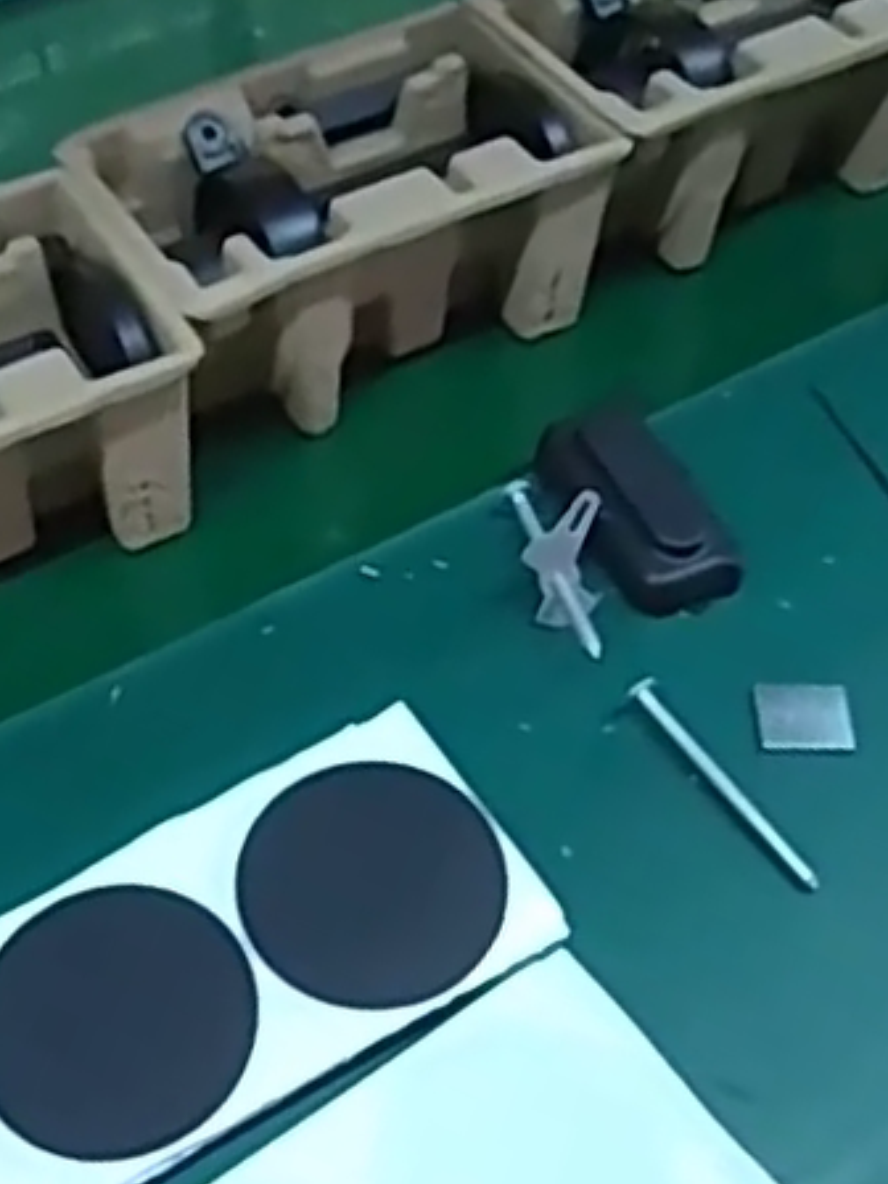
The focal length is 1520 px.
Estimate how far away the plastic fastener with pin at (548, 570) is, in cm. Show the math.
Opposite edges: (591, 489), (593, 660)
Real span ≈ 7.0 cm
Span in the image = sqrt((593 - 591)^2 + (660 - 489)^2) = 171 px
Depth = focal length * real span / span in the image = 1520 * 7.0 / 171 = 62.2 cm
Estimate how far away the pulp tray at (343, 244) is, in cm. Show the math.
Opposite edges: (176, 301), (603, 119)
Real span ≈ 21.9 cm
Span in the image = sqrt((603 - 176)^2 + (301 - 119)^2) = 464 px
Depth = focal length * real span / span in the image = 1520 * 21.9 / 464 = 71.7 cm
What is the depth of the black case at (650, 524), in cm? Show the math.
Opposite edges: (566, 418), (707, 605)
Real span ≈ 10.0 cm
Span in the image = sqrt((707 - 566)^2 + (605 - 418)^2) = 234 px
Depth = focal length * real span / span in the image = 1520 * 10.0 / 234 = 65.0 cm
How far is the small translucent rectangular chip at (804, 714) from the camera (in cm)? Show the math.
Opposite edges: (754, 719), (853, 719)
Real span ≈ 3.9 cm
Span in the image = 853 - 754 = 99 px
Depth = focal length * real span / span in the image = 1520 * 3.9 / 99 = 59.9 cm
